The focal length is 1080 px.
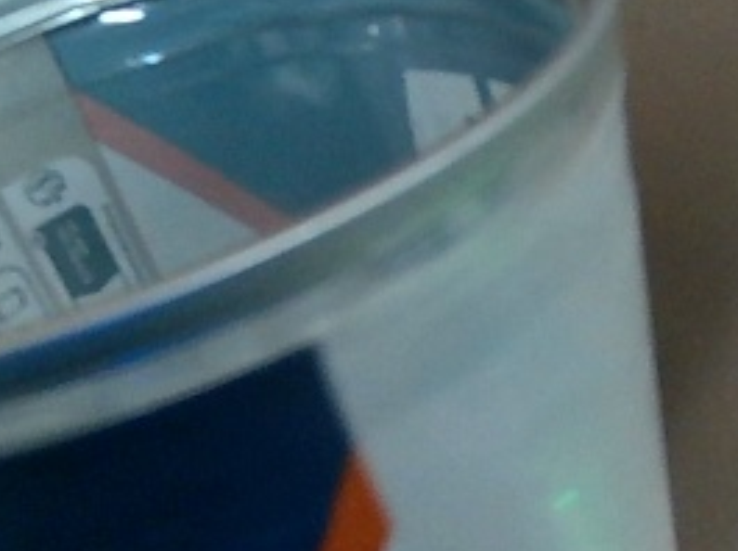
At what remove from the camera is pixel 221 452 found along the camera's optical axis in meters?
0.07

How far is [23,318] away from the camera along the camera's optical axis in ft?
0.39

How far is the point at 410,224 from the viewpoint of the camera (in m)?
0.07

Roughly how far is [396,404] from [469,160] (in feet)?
0.06

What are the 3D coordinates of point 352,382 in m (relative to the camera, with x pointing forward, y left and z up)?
(0.074, 0.001, -0.007)

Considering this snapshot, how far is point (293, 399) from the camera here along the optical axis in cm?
7.3

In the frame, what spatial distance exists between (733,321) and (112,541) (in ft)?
0.29

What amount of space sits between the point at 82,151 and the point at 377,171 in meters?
0.03

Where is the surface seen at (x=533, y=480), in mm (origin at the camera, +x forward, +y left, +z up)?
(88, -14, -17)

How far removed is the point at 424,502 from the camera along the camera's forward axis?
0.264 ft

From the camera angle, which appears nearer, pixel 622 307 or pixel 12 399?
pixel 12 399

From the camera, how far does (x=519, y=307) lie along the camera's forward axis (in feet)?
0.27

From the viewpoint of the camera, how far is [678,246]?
130 millimetres

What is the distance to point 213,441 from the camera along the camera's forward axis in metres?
0.07

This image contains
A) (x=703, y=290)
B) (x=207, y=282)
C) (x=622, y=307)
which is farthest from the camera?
(x=703, y=290)

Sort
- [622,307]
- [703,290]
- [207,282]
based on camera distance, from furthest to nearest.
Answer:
[703,290] → [622,307] → [207,282]

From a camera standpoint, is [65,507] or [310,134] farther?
[310,134]

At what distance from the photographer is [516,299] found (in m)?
0.08

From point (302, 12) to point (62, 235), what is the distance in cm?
3.5

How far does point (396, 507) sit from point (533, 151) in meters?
0.03

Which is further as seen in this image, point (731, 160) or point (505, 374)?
point (731, 160)

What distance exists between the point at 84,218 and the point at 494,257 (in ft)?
0.19

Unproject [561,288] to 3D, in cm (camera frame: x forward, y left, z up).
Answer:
(8.8, -1.6, -0.1)
